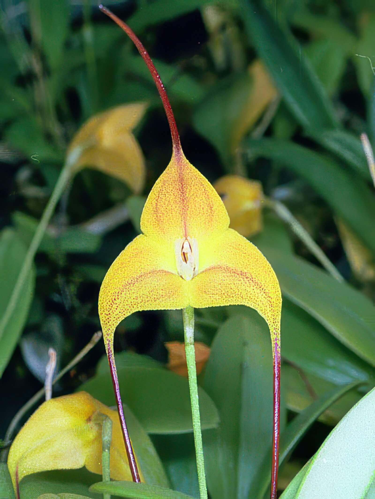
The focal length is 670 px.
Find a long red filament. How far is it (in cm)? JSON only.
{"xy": [153, 75], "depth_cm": 11.9}
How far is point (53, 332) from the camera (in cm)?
14.2
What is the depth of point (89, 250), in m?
0.149
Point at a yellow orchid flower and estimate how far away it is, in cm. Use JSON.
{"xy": [112, 145], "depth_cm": 15.0}
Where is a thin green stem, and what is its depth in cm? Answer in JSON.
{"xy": [303, 236], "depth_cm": 15.6}
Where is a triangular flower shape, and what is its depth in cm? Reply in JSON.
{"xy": [66, 439], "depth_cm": 12.1}
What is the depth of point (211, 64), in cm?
16.2
